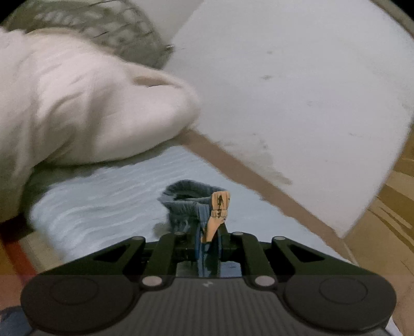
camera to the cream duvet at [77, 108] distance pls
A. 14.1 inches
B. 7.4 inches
B. 7.4 inches

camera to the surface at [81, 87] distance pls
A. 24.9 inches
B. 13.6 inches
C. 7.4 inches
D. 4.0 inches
C. 7.4 inches

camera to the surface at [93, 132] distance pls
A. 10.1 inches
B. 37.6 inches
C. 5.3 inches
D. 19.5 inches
A. 10.1 inches

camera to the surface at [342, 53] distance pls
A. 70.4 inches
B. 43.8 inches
B. 43.8 inches

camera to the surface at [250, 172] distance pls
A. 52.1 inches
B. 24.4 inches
A. 52.1 inches

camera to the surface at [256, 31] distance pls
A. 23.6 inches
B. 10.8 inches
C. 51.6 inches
C. 51.6 inches

